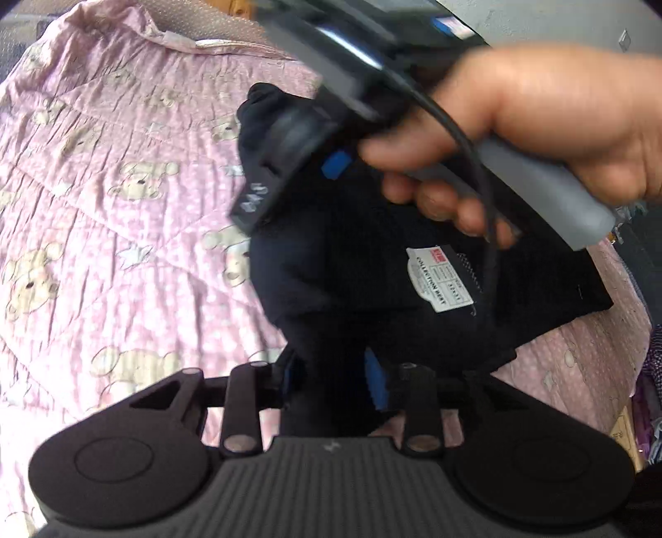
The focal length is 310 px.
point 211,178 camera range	9.7 inches.
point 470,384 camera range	3.3 inches.
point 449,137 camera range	3.7 inches.
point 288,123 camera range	4.4 inches.
